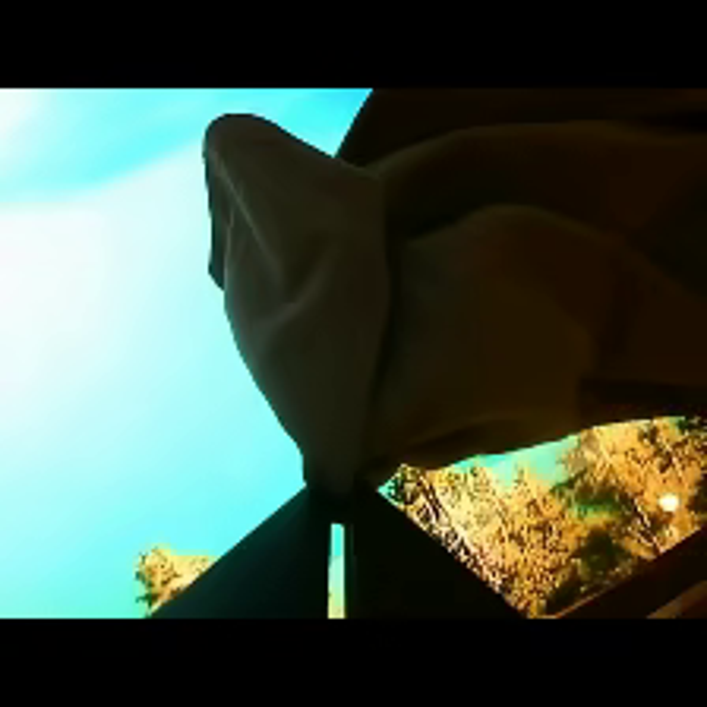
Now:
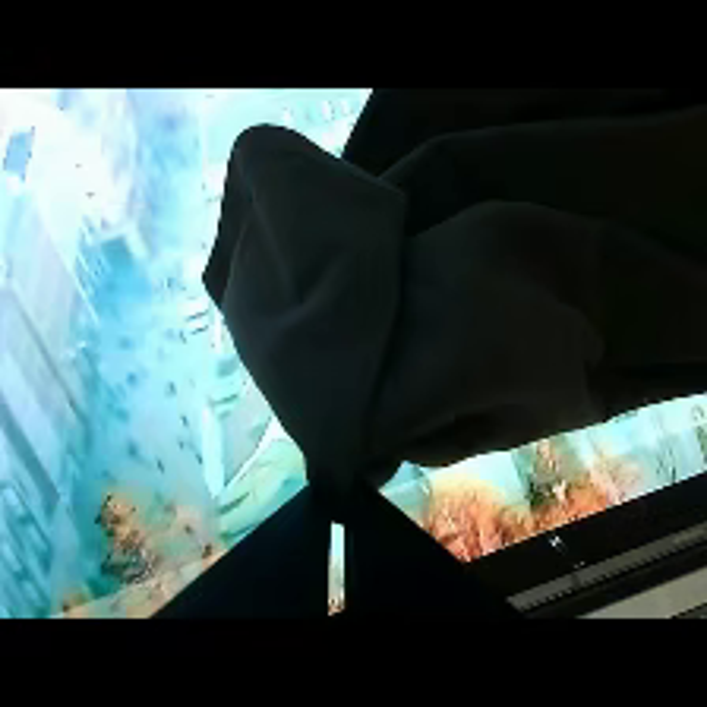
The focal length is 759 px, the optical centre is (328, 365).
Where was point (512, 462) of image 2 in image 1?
hidden
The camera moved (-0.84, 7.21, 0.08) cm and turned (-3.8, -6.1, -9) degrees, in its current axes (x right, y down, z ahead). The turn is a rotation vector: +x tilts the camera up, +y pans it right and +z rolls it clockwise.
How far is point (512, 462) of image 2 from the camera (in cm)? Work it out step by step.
Match in image 1: hidden, so can't triangulate
Depth ~ 49.0 cm
